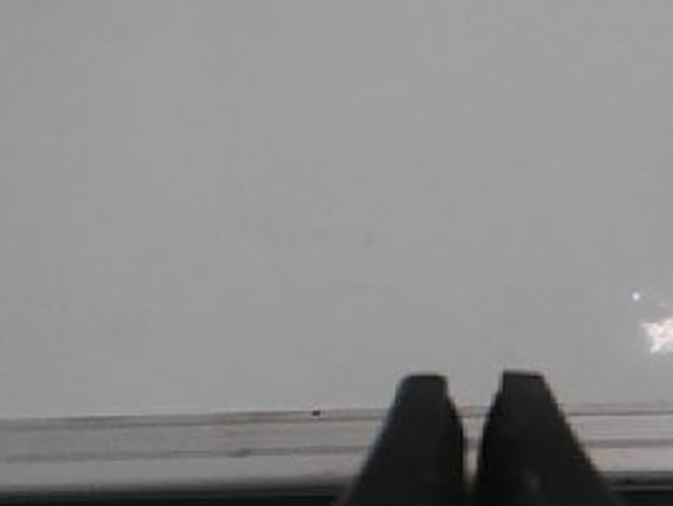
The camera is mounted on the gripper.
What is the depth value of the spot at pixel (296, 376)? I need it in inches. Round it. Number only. 13
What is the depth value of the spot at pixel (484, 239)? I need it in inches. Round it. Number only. 13
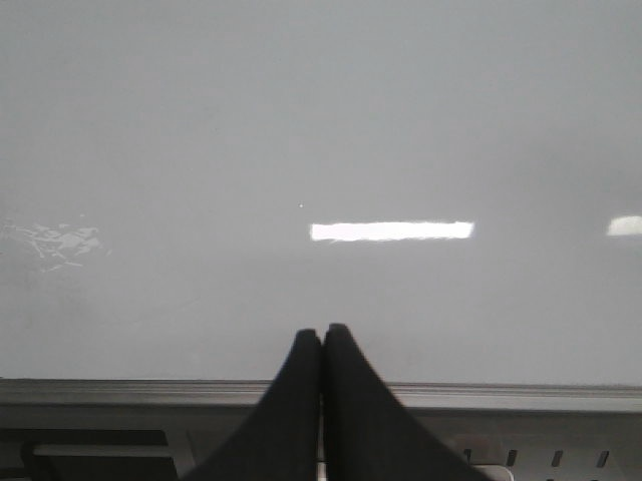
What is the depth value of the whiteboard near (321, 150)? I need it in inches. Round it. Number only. 14
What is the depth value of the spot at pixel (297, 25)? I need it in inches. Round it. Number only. 14
